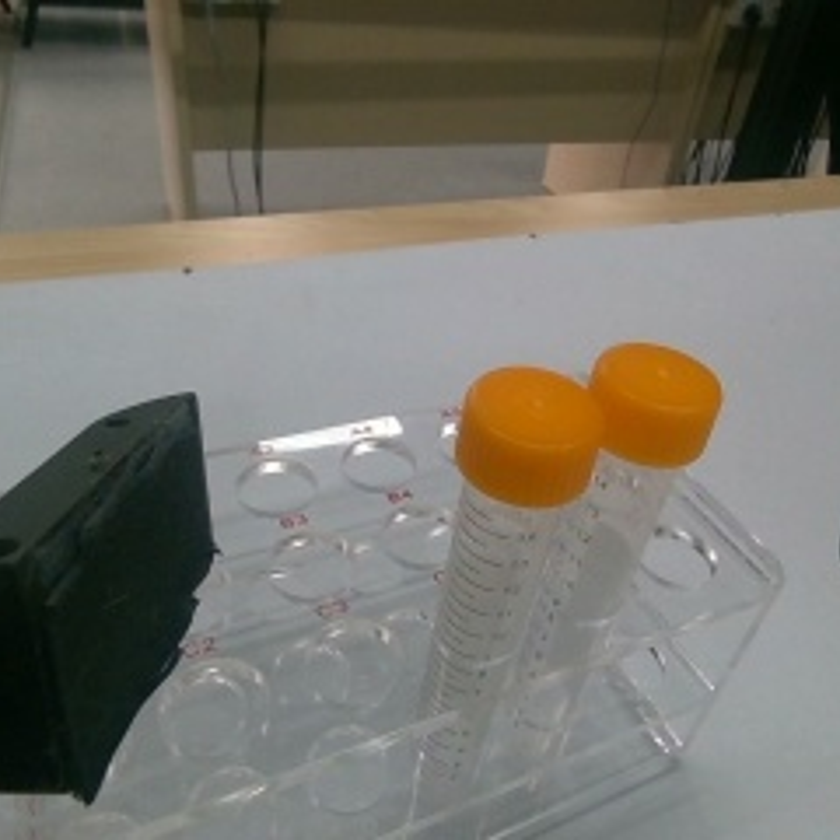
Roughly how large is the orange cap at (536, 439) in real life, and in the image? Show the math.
Real size ≈ 2.0 cm
Edge pixels: (459, 420), (595, 454)
Size in pixels = √((595 - 459)² + (454 - 420)²) = 140 px
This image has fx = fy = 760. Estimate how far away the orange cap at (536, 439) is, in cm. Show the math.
Depth = focal length × real size / size in pixels = 760 × 2.0 / 140 = 10.9 cm
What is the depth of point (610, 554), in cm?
13.6
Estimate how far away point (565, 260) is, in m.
0.434
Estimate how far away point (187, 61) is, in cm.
136.3
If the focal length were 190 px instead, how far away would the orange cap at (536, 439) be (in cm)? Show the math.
Depth = focal length × real size / size in pixels = 190 × 2.0 / 140 = 2.7 cm
